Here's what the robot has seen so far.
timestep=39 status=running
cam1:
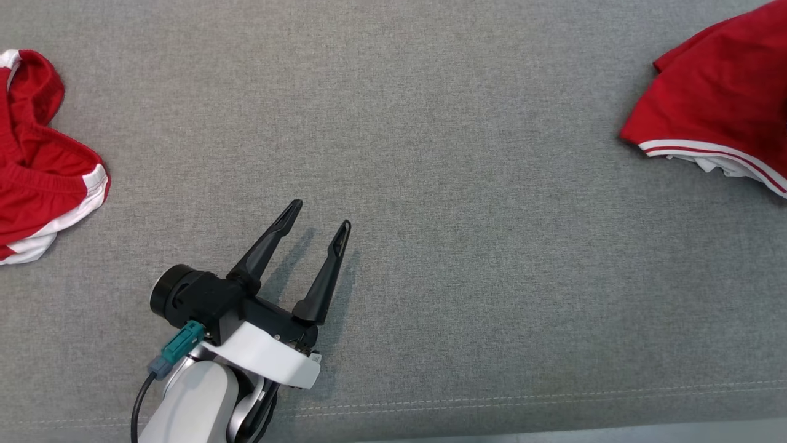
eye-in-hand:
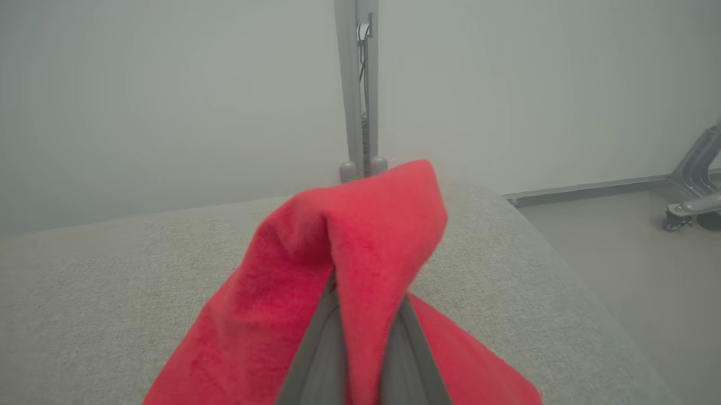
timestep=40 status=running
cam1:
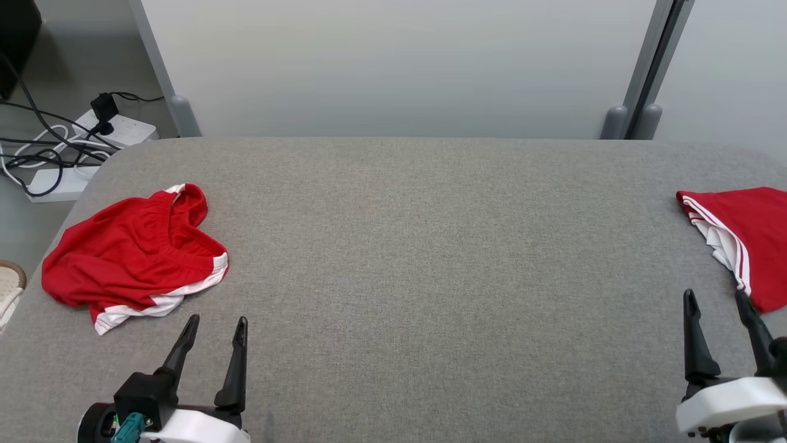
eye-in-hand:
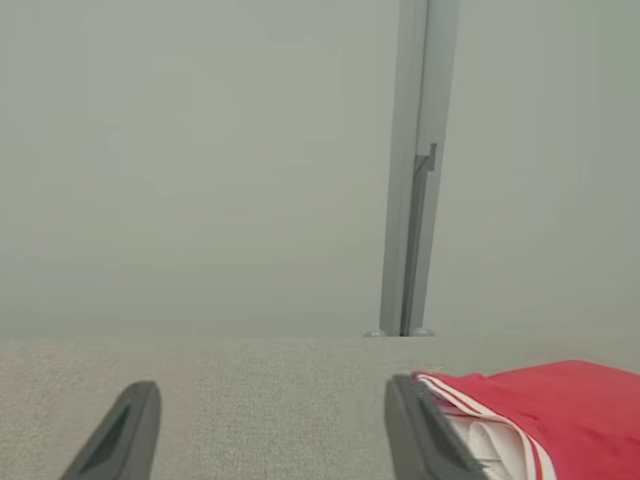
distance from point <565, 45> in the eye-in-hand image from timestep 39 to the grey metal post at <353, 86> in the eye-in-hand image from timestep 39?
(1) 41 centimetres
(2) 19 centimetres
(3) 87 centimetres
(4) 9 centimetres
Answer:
(1) 41 centimetres
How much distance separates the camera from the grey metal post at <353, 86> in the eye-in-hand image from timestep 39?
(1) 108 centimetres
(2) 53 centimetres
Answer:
(2) 53 centimetres
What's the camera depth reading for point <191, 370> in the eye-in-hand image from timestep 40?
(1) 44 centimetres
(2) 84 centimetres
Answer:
(1) 44 centimetres
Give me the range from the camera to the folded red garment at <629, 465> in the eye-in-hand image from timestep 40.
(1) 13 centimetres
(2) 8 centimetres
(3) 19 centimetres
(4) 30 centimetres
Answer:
(4) 30 centimetres
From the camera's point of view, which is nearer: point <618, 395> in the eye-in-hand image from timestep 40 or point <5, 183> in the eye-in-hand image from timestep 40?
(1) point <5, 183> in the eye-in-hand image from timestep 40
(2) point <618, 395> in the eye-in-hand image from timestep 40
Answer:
(2) point <618, 395> in the eye-in-hand image from timestep 40
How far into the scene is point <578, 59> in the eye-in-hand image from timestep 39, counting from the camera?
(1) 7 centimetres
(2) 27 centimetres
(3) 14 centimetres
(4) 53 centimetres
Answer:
(4) 53 centimetres
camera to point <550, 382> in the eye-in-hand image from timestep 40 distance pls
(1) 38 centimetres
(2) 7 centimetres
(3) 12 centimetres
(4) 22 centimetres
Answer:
(1) 38 centimetres
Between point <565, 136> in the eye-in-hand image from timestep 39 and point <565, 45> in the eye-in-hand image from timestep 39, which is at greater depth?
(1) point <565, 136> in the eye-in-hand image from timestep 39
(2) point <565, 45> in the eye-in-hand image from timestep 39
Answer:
(1) point <565, 136> in the eye-in-hand image from timestep 39
